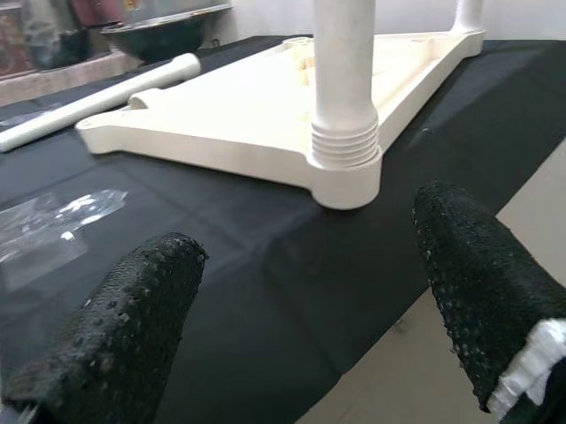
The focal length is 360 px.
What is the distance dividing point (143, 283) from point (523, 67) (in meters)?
0.532

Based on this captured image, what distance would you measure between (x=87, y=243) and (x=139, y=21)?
1038 mm

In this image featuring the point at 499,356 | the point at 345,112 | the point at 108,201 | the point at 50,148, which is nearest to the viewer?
the point at 499,356

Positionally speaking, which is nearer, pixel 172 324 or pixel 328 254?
pixel 172 324

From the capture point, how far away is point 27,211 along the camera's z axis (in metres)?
0.344

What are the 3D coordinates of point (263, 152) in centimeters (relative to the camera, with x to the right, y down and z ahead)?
(-1.7, -4.8, 29.9)

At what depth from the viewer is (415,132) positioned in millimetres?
321

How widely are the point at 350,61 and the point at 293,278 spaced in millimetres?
135

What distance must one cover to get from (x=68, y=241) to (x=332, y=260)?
0.216 metres

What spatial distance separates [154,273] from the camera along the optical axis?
0.247 ft

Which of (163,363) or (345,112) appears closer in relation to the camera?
(163,363)

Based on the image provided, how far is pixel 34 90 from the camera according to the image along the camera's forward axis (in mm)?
1140

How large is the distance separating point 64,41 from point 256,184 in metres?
1.240

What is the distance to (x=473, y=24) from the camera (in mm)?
536

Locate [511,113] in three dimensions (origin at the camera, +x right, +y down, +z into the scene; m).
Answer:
(0.233, -0.098, 0.363)

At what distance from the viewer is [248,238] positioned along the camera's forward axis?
25.6 cm

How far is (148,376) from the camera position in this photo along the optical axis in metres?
0.068

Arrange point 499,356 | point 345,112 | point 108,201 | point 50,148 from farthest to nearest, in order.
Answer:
point 50,148 → point 108,201 → point 345,112 → point 499,356

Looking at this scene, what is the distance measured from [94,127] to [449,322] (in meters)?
0.450

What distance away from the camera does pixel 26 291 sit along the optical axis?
9.78 inches

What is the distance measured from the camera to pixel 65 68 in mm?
1181

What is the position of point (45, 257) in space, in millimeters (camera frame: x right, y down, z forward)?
(-186, 38, 278)
